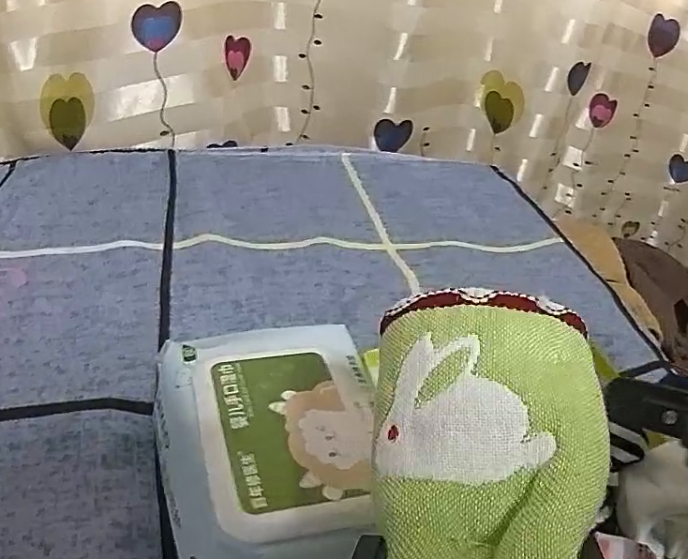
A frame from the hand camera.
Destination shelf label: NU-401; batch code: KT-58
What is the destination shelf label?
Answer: NU-401
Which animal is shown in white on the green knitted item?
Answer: Rabbit
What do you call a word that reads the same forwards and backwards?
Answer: A palindrome
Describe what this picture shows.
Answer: A green knitted item with a white rabbit design is in front of a pack of wipes on a blue-grey surface with dark and pale lines, with a heart-patterned curtain behind.
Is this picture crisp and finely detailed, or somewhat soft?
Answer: It is somewhat soft, with fine details smeared.
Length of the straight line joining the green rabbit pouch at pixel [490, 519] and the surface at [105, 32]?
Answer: Straight line: 52.3 cm.
